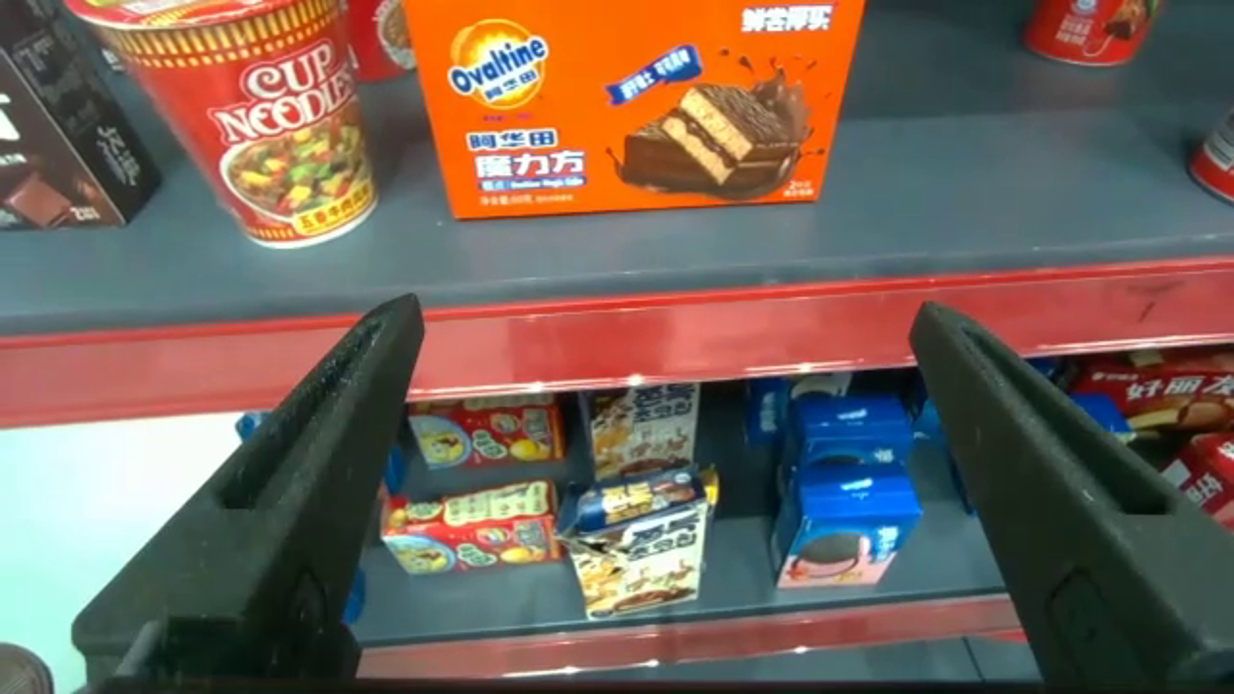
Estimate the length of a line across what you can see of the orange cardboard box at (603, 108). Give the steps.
Actual size ≈ 17.4 cm
Edges: (429, 108), (839, 108)
Size in the image = 839 - 429 = 410 px
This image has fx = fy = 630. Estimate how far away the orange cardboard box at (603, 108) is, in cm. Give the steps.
Distance from the camera = focal length · actual size / size in the image = 630 · 17.4 / 410 = 26.7 cm
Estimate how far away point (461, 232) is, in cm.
29.4
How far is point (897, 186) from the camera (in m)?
0.319
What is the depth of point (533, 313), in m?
0.261
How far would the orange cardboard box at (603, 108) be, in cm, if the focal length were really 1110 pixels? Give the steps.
Distance from the camera = focal length · actual size / size in the image = 1110 · 17.4 / 410 = 47.1 cm
